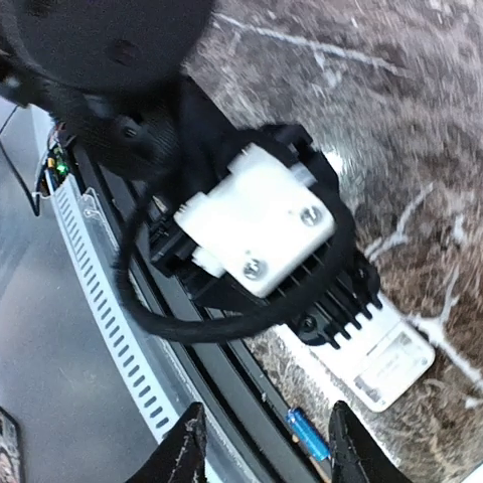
**Question:** Tell me the up/down offset of the blue battery seen at (306, 432) relative to the end effector's line of sight in the wrist image. In inches, please. No need to be exact.
**Answer:** 5 inches down.

**Question:** Sideways distance, fingertips to the blue battery seen at (306, 432)? In inches, please. No need to be exact.
**Answer:** 1 inch right.

**Question:** How far must the jaws travel forward to reach the level of the blue battery seen at (306, 432)? In inches, please. No need to be exact.
**Answer:** Around 3 inches.

